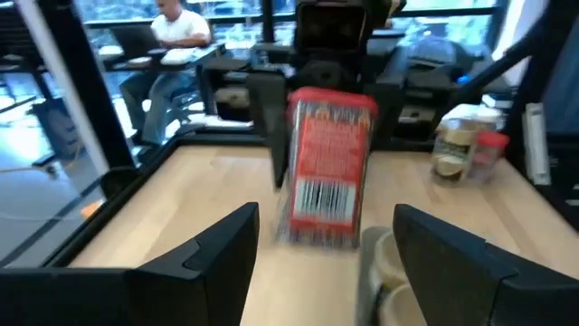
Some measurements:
Q1. Work out how far the box @ <327, 167> is from the camera's viewpoint. Report lengths in inches.
A1. 5.9

Q2. Work out how far the surface at <466, 243> is from the camera's viewpoint. Report lengths in inches.
A2. 2.9

Q3. Work out how far the surface at <409, 252> is from the camera's viewpoint. Report lengths in inches.
A3. 3.6

Q4. Work out how far the surface at <137, 295> is from the camera's viewpoint. Report lengths in inches.
A4. 1.6

Q5. Work out how far the surface at <518, 110> is from the camera's viewpoint. Report lengths in inches.
A5. 21.8

Q6. Work out how far the surface at <376, 14> is from the camera's viewpoint. Report lengths in inches.
A6. 8.1

